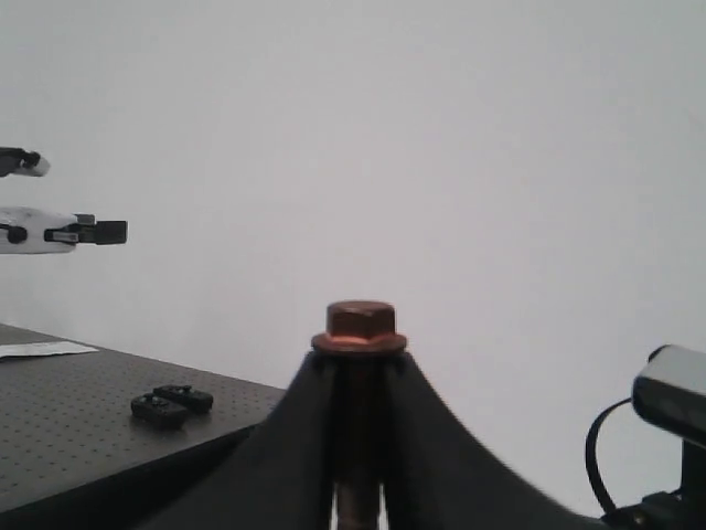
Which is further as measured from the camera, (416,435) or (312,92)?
(312,92)

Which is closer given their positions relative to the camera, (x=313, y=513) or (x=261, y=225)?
(x=313, y=513)

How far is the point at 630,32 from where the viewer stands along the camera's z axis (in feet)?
2.173

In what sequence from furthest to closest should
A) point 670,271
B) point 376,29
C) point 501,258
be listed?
point 376,29, point 501,258, point 670,271

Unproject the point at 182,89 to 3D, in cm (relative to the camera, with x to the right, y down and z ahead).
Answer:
(-32.0, -28.4, 102.6)

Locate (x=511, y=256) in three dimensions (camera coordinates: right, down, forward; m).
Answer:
(0.209, 0.020, 0.722)

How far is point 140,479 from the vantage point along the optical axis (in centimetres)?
58.4

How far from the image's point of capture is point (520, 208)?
0.719 metres

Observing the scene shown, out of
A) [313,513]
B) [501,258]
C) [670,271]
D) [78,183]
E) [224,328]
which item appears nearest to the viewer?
[313,513]

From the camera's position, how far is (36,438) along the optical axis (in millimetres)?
631

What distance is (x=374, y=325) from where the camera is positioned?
0.109 metres

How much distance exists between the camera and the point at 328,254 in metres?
0.871

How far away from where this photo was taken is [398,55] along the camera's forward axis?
81.8 centimetres

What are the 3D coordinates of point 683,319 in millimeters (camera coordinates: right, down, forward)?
(372, 88, 620)

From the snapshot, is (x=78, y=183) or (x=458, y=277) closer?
(x=458, y=277)

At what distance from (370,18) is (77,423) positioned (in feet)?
2.295

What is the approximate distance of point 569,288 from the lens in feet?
2.241

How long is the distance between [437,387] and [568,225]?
0.283m

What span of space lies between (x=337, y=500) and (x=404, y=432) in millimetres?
33

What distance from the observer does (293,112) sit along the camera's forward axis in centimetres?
90.8

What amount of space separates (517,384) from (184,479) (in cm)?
42.5

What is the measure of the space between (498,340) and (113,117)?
0.866 metres

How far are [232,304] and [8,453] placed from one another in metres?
0.432
